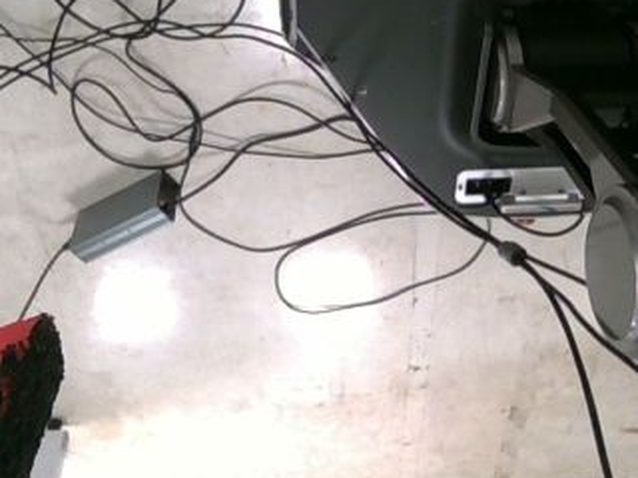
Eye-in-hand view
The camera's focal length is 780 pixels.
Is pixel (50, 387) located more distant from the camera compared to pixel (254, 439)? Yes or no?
no
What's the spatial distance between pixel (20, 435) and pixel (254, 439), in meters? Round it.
2.06 m
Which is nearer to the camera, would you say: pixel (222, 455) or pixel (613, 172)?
pixel (613, 172)
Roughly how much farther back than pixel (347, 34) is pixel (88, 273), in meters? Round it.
0.74 m
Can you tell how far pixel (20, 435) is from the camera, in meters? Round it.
0.09 m
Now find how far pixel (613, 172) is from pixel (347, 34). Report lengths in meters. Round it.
0.37 m
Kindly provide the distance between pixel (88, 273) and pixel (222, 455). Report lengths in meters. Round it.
0.77 m
